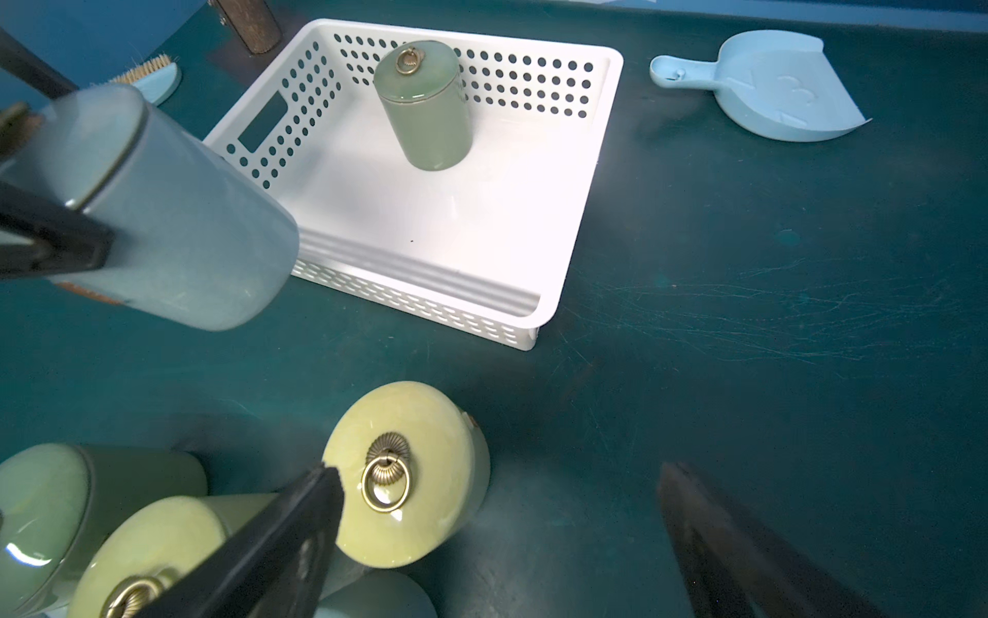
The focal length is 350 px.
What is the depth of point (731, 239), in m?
0.32
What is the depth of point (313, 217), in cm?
37.1
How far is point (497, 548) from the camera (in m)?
0.23
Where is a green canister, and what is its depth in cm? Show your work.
Position in the image: (427, 112)
Edge pixels: (389, 121), (463, 91)
Apparent size = sqrt((463 - 389)^2 + (121 - 91)^2) = 80 px
Actual size ≈ 7.4 cm
Depth = focal length * actual size / apparent size = 350 * 7.4 / 80 = 32.4 cm
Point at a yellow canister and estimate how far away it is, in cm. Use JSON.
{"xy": [407, 470], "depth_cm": 17.1}
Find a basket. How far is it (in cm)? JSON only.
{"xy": [427, 305], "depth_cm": 26.4}
